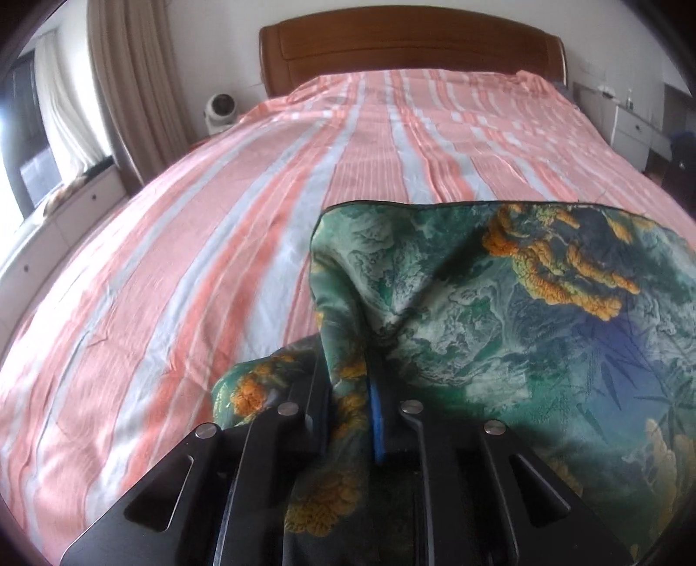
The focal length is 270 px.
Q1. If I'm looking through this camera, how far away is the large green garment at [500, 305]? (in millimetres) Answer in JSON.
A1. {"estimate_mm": 128}

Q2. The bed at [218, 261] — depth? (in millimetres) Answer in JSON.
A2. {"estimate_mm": 199}

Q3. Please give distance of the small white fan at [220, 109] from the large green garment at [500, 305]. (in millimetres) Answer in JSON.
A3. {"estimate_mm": 1738}

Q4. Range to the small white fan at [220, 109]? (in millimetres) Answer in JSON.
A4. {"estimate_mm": 1210}

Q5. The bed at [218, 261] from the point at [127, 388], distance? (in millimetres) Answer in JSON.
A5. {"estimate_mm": 122}

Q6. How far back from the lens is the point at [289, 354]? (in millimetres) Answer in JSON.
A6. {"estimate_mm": 112}

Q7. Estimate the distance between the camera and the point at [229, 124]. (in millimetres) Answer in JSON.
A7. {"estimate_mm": 1272}

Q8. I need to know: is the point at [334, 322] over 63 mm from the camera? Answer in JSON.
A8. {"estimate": true}

